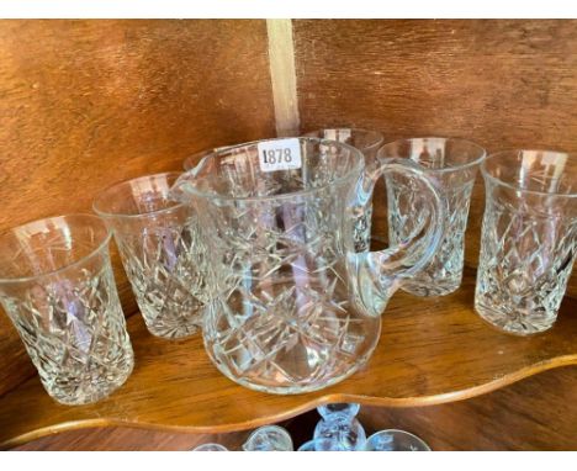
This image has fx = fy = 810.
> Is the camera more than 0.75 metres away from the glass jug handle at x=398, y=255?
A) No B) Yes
A
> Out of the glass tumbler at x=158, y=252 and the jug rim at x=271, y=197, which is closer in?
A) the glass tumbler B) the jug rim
B
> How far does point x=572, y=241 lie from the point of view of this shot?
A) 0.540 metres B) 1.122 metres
A
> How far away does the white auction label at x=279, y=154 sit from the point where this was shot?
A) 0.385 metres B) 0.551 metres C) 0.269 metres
B
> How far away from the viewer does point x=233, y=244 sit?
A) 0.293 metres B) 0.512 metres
B
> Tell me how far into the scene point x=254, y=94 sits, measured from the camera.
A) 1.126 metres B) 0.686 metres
B
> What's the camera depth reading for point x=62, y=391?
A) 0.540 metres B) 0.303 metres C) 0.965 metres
A
